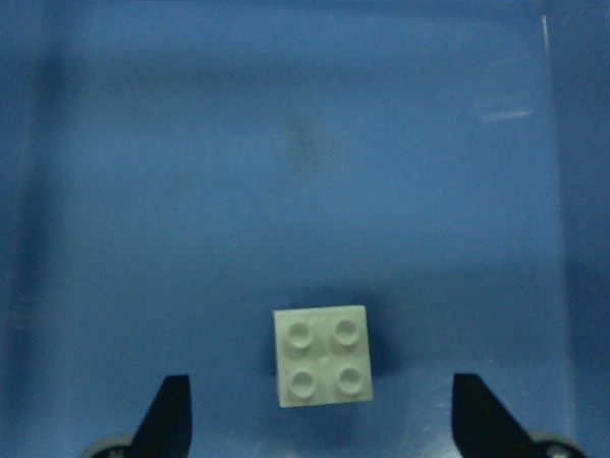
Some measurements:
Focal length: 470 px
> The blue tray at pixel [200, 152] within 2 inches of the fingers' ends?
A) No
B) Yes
A)
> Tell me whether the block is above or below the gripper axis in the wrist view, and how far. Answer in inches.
0.4 inches up
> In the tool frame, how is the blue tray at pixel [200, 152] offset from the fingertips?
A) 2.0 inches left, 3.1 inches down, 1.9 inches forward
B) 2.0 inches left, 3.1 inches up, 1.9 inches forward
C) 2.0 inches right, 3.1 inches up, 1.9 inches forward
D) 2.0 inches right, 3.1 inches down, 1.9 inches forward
B)
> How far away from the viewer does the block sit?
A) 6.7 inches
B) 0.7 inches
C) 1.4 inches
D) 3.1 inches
A)
